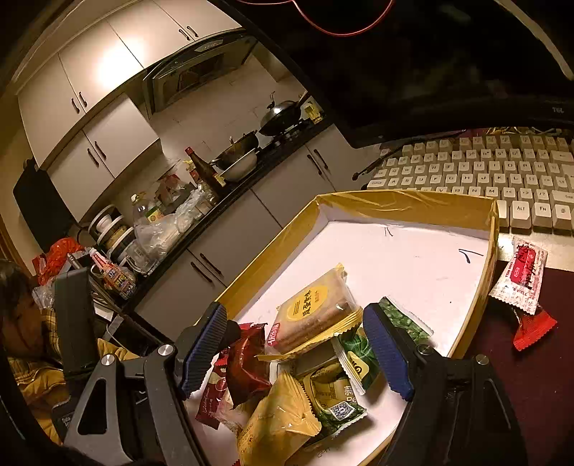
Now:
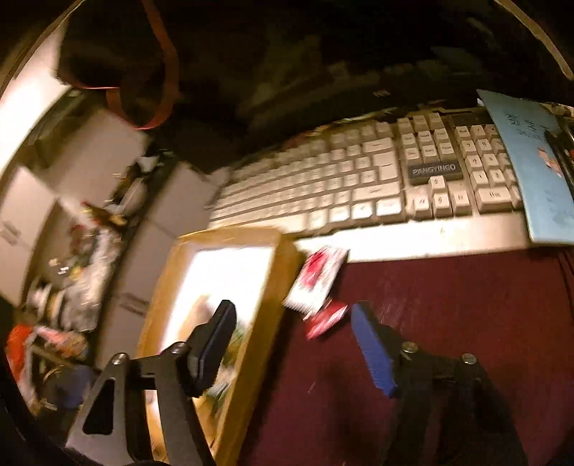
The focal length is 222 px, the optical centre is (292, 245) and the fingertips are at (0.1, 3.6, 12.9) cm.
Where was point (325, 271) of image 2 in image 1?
[534, 270]
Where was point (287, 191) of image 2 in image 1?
[478, 175]
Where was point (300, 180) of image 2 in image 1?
[493, 168]
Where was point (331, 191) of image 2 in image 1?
[529, 185]
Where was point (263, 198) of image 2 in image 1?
[446, 176]
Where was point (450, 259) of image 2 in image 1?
out of view
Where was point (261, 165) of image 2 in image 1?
[439, 145]
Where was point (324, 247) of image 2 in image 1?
[526, 244]
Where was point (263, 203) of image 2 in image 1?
[447, 180]
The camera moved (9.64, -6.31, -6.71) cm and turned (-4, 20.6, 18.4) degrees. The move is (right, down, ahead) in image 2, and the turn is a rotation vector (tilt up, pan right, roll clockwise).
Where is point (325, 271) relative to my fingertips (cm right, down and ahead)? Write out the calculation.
Same point in image 1: (534, 270)
Lens distortion: too large to triangulate
Estimated depth: about 19.7 cm
Right of the camera = (x - centre x) * depth / focal length = (325 - 292) * 19.7 / 222 = 2.9 cm
Down from the camera = (y - centre y) * depth / focal length = (271 - 245) * 19.7 / 222 = 2.3 cm
From the fingertips = (right, down, depth) - fingertips = (2.9, 2.3, 19.7) - (0.1, 3.6, 12.9) = (2.8, -1.3, 6.8) cm
Is that point where the fingertips would close? no
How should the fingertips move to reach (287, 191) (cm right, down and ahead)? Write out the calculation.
Same point in image 1: (478, 175)
Lens distortion: too large to triangulate
Estimated depth: about 26.4 cm
Right of the camera = (x - centre x) * depth / focal length = (287 - 292) * 26.4 / 222 = -0.6 cm
Down from the camera = (y - centre y) * depth / focal length = (191 - 245) * 26.4 / 222 = -6.4 cm
From the fingertips = (right, down, depth) - fingertips = (-0.6, -6.4, 26.4) - (0.1, 3.6, 12.9) = (-0.7, -10.0, 13.5) cm
Is that point where the fingertips would close? no
